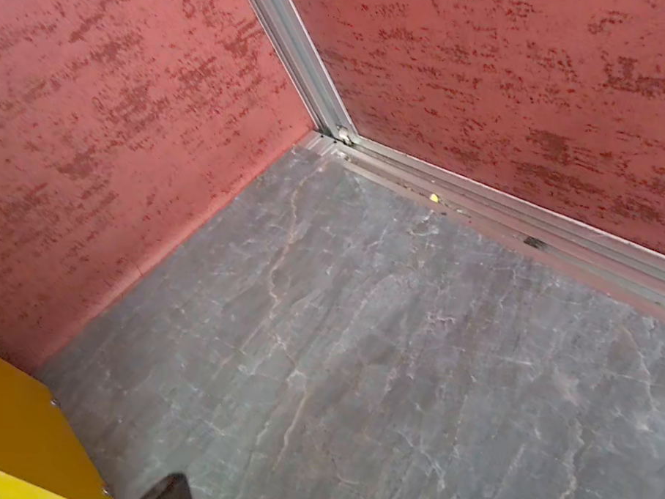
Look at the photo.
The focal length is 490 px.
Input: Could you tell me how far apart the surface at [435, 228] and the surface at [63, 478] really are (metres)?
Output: Estimated: 0.313 metres.
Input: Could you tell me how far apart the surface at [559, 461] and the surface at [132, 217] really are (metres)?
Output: Estimated: 0.481 metres.
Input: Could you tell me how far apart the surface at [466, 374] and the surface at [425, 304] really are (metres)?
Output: Estimated: 0.069 metres.
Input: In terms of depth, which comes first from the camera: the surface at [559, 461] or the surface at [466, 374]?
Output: That's the surface at [559, 461].
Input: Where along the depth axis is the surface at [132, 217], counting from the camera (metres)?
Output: Roughly 0.580 metres.
